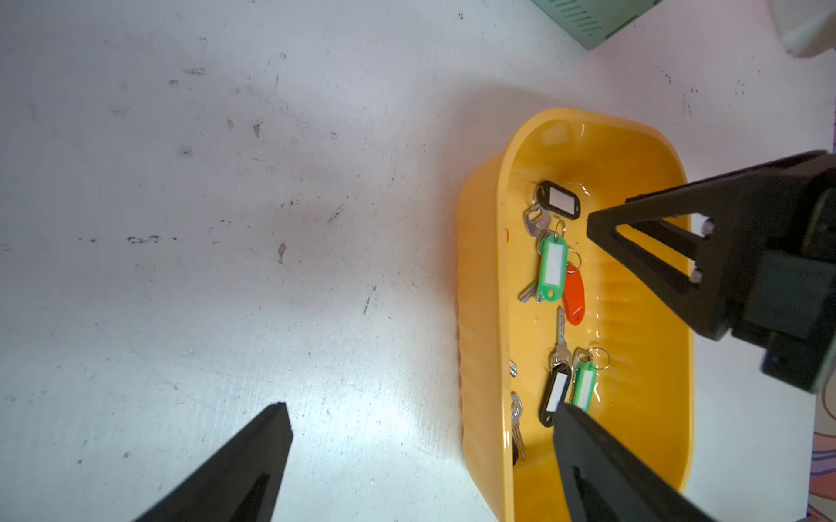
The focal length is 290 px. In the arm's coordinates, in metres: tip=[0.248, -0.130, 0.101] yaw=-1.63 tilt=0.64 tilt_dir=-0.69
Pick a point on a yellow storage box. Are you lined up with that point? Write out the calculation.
Yellow storage box: at (605, 156)
Spot straight below the gripper: (359, 349)
Gap right in the image ≈ 0.165 m
Gap up in the image ≈ 0.121 m
Image right, in the arm's axes = (cos(yaw), sin(yaw)) = (cos(-1.63), sin(-1.63)) = (-0.059, -0.998)
Image up, in the arm's axes = (-sin(yaw), cos(yaw)) = (0.998, -0.059)
Move = gap right * image right + gap up * image up = 0.165 * (-0.059, -0.998) + 0.121 * (0.998, -0.059) = (0.111, -0.172) m
New position = tip + move = (0.248, -0.130) + (0.111, -0.172) = (0.359, -0.302) m
Length of the move = sqrt(0.111^2 + (-0.172)^2) = 0.205 m
Lined up (within 0.02 m)? 0.205 >= 0.02, so no
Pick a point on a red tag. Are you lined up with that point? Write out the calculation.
Red tag: at (573, 294)
Spot straight below the gripper: (359, 349)
Gap right in the image ≈ 0.176 m
Gap up in the image ≈ 0.025 m
Image right, in the arm's axes = (cos(yaw), sin(yaw)) = (cos(-1.63), sin(-1.63)) = (-0.059, -0.998)
Image up, in the arm's axes = (-sin(yaw), cos(yaw)) = (0.998, -0.059)
Move = gap right * image right + gap up * image up = 0.176 * (-0.059, -0.998) + 0.025 * (0.998, -0.059) = (0.015, -0.177) m
New position = tip + move = (0.248, -0.130) + (0.015, -0.177) = (0.263, -0.307) m
Length of the move = sqrt(0.015^2 + (-0.177)^2) = 0.178 m
Lined up (within 0.02 m)? 0.178 >= 0.02, so no
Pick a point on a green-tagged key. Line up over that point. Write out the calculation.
Green-tagged key: at (553, 247)
Spot straight below the gripper: (359, 349)
Gap right in the image ≈ 0.146 m
Gap up in the image ≈ 0.062 m
Image right, in the arm's axes = (cos(yaw), sin(yaw)) = (cos(-1.63), sin(-1.63)) = (-0.059, -0.998)
Image up, in the arm's axes = (-sin(yaw), cos(yaw)) = (0.998, -0.059)
Move = gap right * image right + gap up * image up = 0.146 * (-0.059, -0.998) + 0.062 * (0.998, -0.059) = (0.053, -0.149) m
New position = tip + move = (0.248, -0.130) + (0.053, -0.149) = (0.301, -0.279) m
Length of the move = sqrt(0.053^2 + (-0.149)^2) = 0.158 m
Lined up to begin with (within 0.02 m)? 0.158 >= 0.02, so no
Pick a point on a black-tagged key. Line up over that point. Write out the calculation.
Black-tagged key: at (558, 381)
Spot straight below the gripper: (359, 349)
Gap right in the image ≈ 0.157 m
Gap up in the image ≈ -0.038 m
Image right, in the arm's axes = (cos(yaw), sin(yaw)) = (cos(-1.63), sin(-1.63)) = (-0.059, -0.998)
Image up, in the arm's axes = (-sin(yaw), cos(yaw)) = (0.998, -0.059)
Move = gap right * image right + gap up * image up = 0.157 * (-0.059, -0.998) + (-0.038) * (0.998, -0.059) = (-0.047, -0.154) m
New position = tip + move = (0.248, -0.130) + (-0.047, -0.154) = (0.201, -0.284) m
Length of the move = sqrt((-0.047)^2 + (-0.154)^2) = 0.161 m
Lined up to begin with (within 0.02 m)? 0.161 >= 0.02, so no
